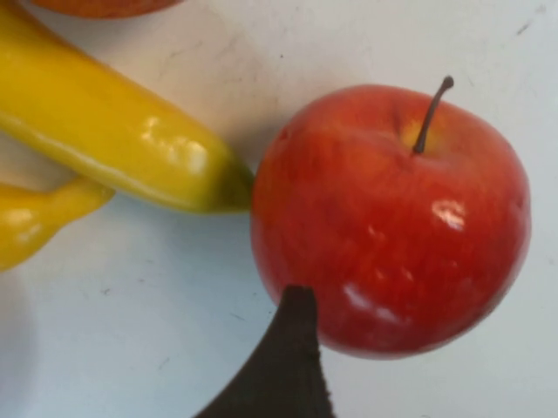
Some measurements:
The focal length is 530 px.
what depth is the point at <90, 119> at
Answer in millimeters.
156 mm, roughly.
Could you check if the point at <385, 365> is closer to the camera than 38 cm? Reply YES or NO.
YES
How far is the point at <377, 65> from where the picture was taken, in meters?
It's about 0.184 m away.
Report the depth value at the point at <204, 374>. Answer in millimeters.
234 mm or so.
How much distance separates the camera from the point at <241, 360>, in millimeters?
About 232 mm.
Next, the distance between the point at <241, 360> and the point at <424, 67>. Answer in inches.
The distance is about 5.5 in.
